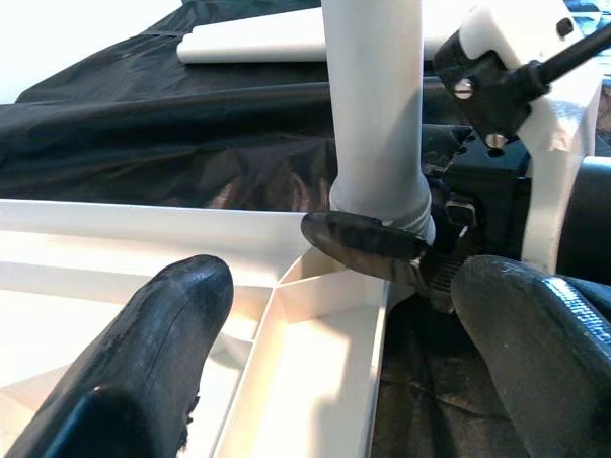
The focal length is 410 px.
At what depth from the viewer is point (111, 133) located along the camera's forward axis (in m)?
0.346

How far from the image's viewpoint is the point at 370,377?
0.159m

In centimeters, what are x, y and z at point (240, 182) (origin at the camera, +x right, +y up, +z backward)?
(-4.5, 3.2, -28.9)

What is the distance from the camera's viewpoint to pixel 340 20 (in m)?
0.135

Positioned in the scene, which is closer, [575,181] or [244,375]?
[575,181]

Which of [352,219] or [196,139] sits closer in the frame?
[352,219]

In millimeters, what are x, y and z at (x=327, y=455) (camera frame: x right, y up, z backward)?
(9, -84, -148)

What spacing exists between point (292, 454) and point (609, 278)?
0.412ft

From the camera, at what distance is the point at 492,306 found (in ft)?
0.275

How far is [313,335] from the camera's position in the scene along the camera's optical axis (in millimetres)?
183

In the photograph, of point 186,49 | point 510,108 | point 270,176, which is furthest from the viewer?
point 186,49

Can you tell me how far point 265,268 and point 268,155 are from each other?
0.382ft

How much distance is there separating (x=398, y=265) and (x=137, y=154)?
265mm

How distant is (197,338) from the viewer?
0.079 m

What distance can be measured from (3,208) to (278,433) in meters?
0.232

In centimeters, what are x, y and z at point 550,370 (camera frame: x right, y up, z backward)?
(4.1, -2.4, -6.6)

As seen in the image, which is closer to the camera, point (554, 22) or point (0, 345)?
point (554, 22)

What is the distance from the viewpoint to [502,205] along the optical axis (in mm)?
136

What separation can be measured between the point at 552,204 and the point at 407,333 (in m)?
0.093

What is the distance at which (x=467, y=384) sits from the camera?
0.173m

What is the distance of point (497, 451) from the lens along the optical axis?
0.151 metres

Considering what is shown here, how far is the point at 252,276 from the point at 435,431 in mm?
110

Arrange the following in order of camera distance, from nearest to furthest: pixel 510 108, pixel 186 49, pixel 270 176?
pixel 510 108 → pixel 270 176 → pixel 186 49
